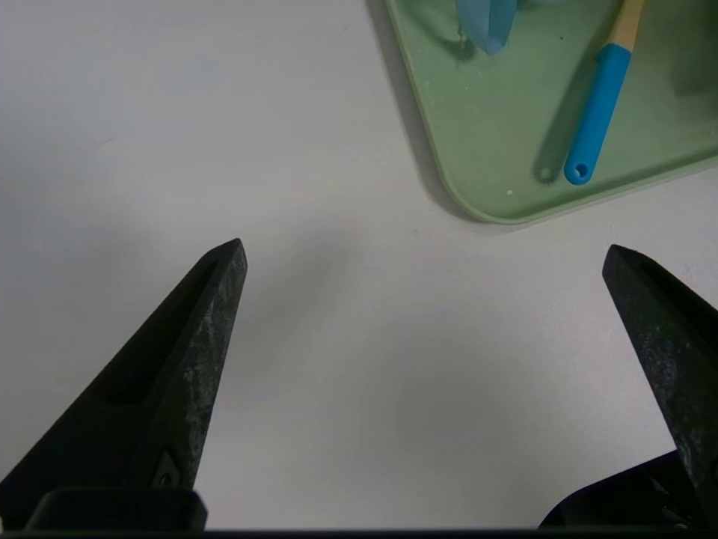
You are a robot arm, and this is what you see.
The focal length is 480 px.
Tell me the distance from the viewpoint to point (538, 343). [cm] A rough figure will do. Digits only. 24
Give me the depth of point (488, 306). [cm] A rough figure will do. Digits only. 24
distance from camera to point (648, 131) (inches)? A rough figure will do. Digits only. 10
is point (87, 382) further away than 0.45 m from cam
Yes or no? no
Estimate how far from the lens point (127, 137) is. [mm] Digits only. 229
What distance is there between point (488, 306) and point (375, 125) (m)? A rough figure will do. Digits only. 0.11
